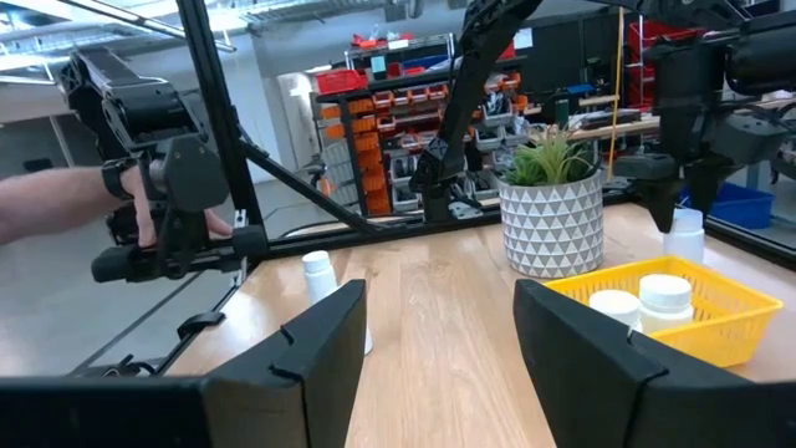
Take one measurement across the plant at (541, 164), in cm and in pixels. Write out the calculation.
Physical size ≈ 10.5 cm
Edge pixels: (506, 181), (583, 145)
Size in pixels = √((583 − 506)² + (181 − 145)²) = 85 px
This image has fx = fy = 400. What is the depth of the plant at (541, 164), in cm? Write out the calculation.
Distance from the camera = focal length × physical size / size in pixels = 400 × 10.5 / 85 = 49.4 cm
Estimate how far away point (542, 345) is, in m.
0.09
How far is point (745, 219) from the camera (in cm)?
235.5
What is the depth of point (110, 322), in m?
2.60
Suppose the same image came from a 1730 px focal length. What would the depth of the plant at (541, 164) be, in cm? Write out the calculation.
Distance from the camera = focal length × physical size / size in pixels = 1730 × 10.5 / 85 = 213.7 cm
